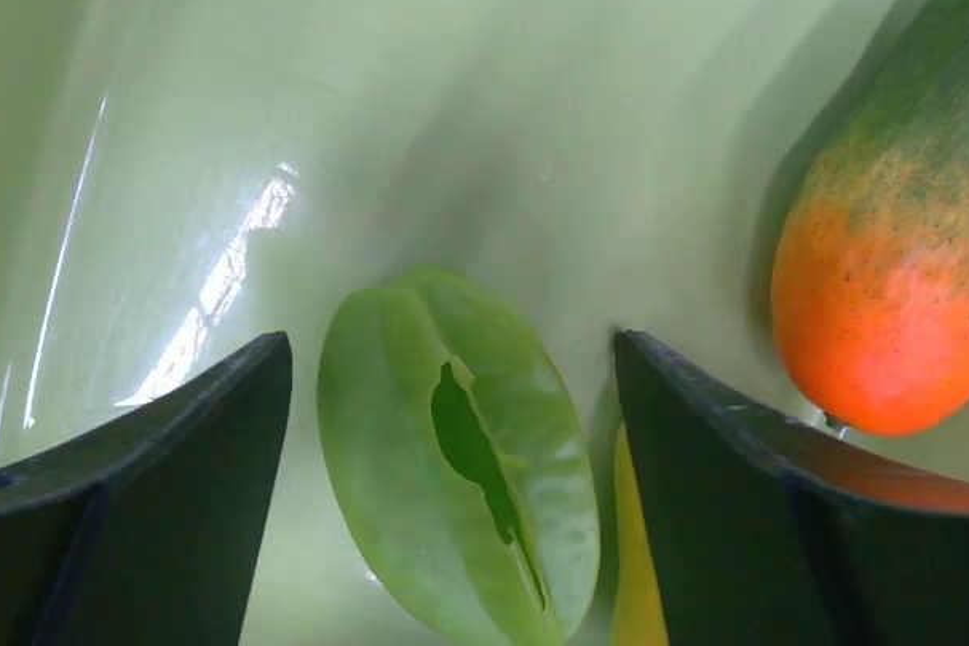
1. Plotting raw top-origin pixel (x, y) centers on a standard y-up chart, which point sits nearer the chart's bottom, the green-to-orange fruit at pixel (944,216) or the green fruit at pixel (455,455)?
the green-to-orange fruit
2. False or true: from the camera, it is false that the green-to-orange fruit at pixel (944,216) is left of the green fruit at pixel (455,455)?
true
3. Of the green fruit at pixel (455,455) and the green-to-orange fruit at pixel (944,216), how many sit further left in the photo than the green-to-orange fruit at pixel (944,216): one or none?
one
